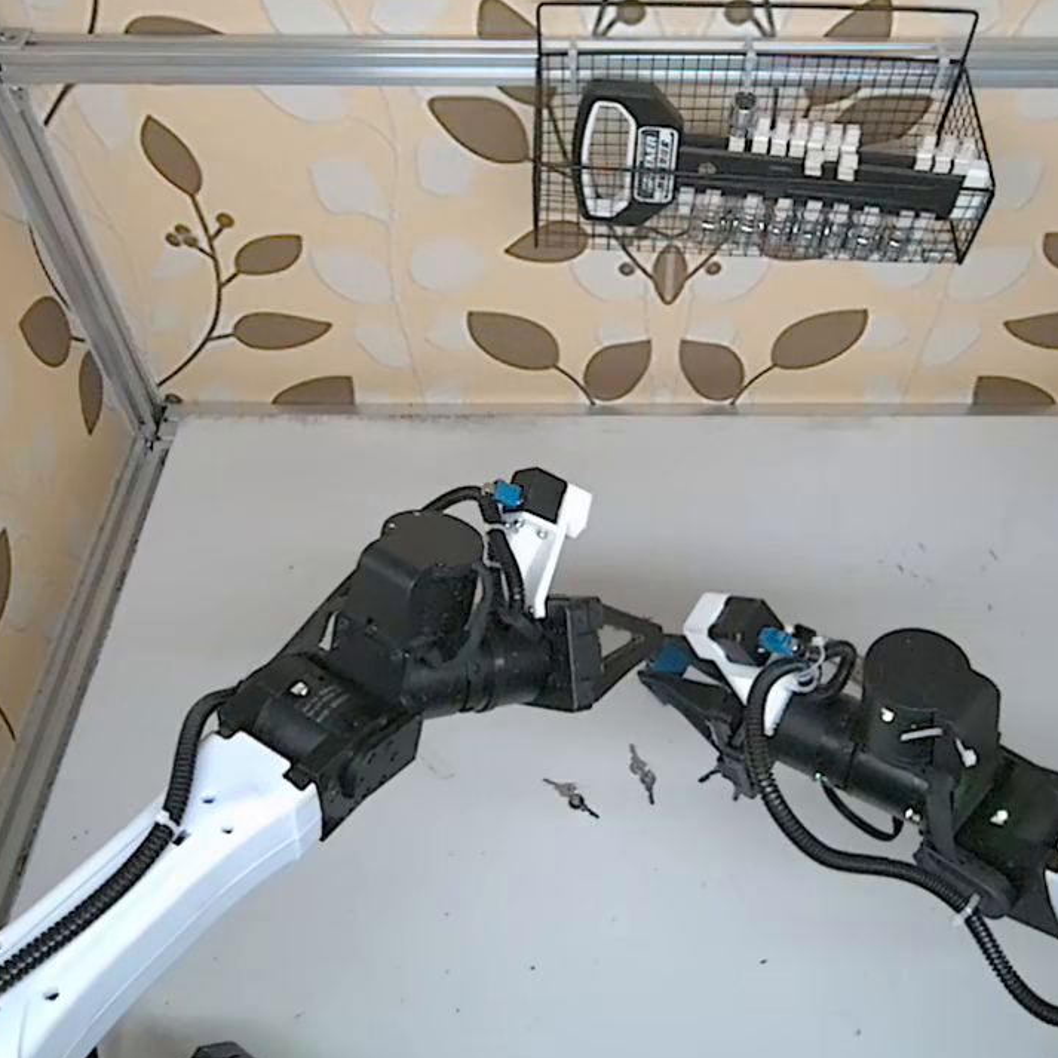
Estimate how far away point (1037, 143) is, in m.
1.025
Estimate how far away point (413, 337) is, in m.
1.197
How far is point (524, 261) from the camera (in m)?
1.119
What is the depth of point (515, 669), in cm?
63.7
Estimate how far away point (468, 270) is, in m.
1.132
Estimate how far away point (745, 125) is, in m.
0.826
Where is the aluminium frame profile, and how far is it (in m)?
(5, 69), 0.939 m
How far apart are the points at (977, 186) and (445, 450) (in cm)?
61.3
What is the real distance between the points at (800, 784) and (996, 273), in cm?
56.9
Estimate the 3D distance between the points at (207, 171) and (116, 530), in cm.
40.5
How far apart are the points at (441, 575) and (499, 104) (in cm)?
58.2
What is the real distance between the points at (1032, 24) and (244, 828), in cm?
87.9
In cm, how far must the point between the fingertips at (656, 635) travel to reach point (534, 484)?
13.8
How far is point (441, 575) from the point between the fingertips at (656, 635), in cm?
20.6
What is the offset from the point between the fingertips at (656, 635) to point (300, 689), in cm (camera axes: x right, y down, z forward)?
-19.1, 0.9, -17.1
